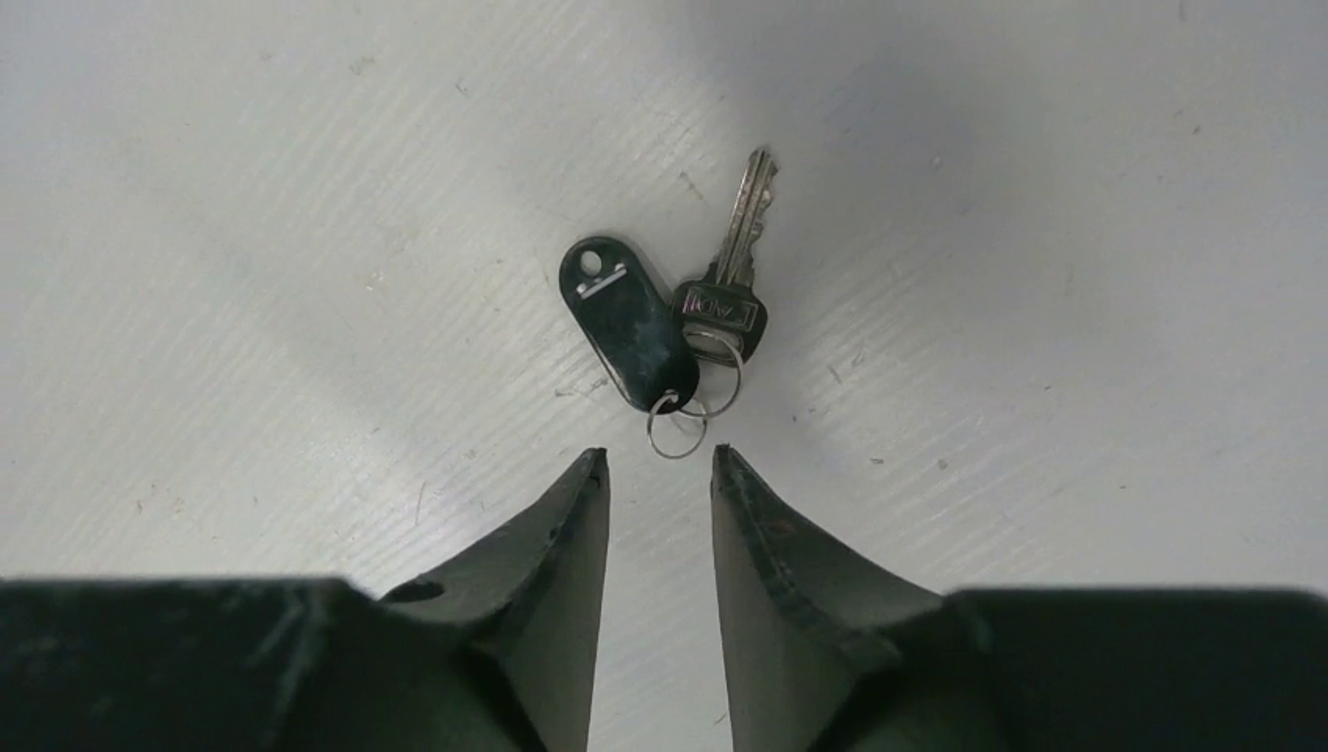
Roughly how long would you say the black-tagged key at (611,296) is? 5 cm.
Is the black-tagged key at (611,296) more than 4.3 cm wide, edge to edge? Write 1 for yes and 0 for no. 0
